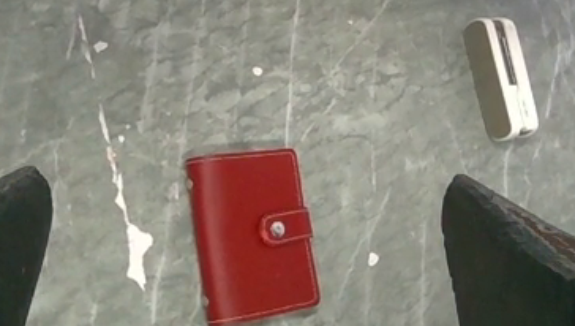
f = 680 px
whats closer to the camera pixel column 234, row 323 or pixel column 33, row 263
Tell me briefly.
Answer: Looks like pixel column 33, row 263.
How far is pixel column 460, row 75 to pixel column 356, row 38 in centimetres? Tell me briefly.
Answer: Approximately 11.0 centimeters.
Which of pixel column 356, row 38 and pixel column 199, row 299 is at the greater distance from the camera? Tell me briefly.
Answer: It would be pixel column 356, row 38.
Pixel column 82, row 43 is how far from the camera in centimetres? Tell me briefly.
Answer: The depth is 41.9 centimeters.
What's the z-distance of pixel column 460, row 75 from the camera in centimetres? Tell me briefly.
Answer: Looks like 58.3 centimeters.
